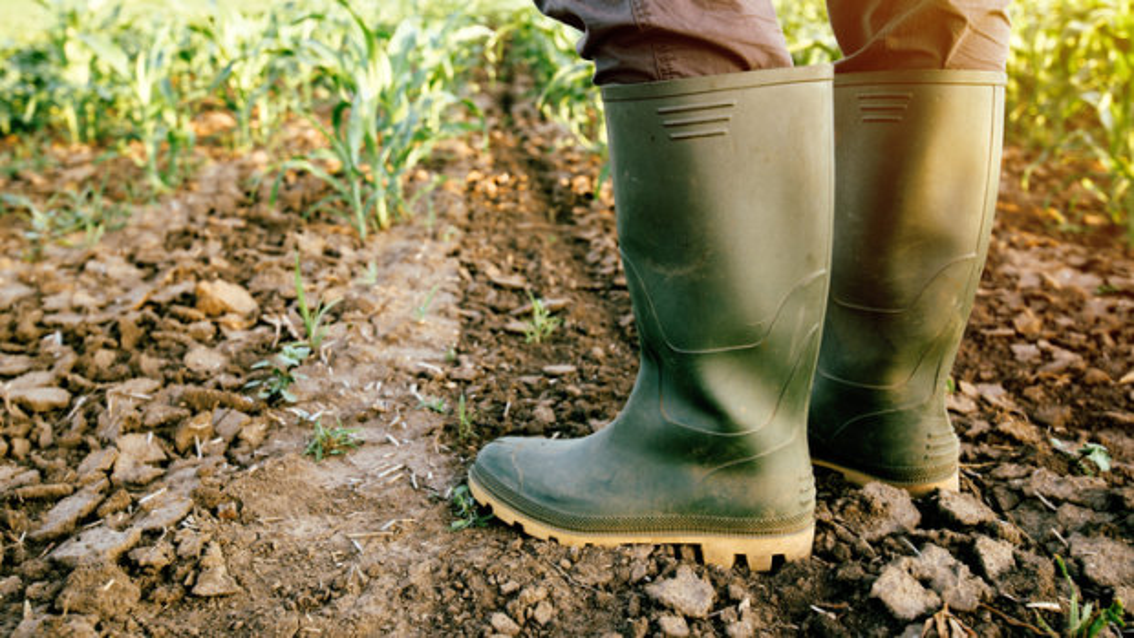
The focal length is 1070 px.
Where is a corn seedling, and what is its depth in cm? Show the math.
Location: (310, 311)
Opposite edges: (295, 255), (317, 351)
Span in the image = sqrt((317 - 295)^2 + (351 - 255)^2) = 98 px
Real span: about 12.7 cm
Distance from the camera = focal length * real span / span in the image = 1070 * 12.7 / 98 = 138.7 cm
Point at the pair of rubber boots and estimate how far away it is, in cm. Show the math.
Location: (776, 306)
Opposite edges: (619, 543), (926, 72)
Span in the image = sqrt((926 - 619)^2 + (543 - 72)^2) = 562 px
Real span: about 48.0 cm
Distance from the camera = focal length * real span / span in the image = 1070 * 48.0 / 562 = 91.4 cm
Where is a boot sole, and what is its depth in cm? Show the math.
Location: (706, 543)
Opposite edges: (472, 496), (809, 554)
Span in the image = sqrt((809 - 472)^2 + (554 - 496)^2) = 342 px
Real span: about 29.1 cm
Distance from the camera = focal length * real span / span in the image = 1070 * 29.1 / 342 = 91.0 cm
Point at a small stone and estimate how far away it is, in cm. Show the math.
Location: (96, 547)
Opposite edges: (50, 556), (139, 536)
Span in the image = sqrt((139 - 50)^2 + (556 - 536)^2) = 91 px
Real span: about 8.0 cm
Distance from the camera = focal length * real span / span in the image = 1070 * 8.0 / 91 = 94.1 cm
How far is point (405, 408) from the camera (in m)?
1.221
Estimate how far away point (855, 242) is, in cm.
96.6
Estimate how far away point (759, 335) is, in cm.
84.7
